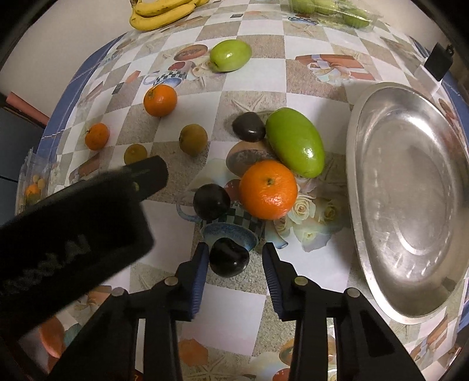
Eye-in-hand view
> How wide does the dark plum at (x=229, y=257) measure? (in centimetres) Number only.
2.7
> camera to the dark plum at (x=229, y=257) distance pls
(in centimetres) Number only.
11.6
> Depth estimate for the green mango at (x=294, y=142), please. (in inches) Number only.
4.4
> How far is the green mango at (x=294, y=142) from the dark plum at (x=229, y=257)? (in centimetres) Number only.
8.9
